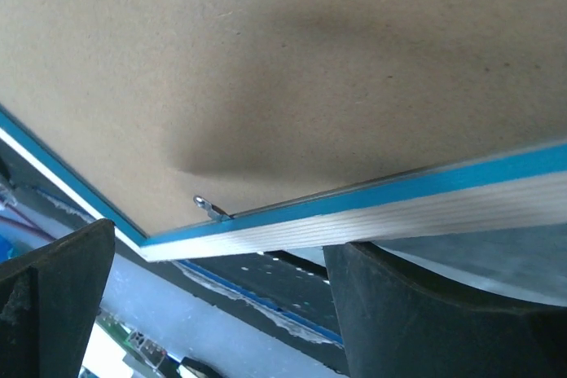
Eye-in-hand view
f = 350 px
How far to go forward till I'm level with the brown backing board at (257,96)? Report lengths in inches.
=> 0.4 inches
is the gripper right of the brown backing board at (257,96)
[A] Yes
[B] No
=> B
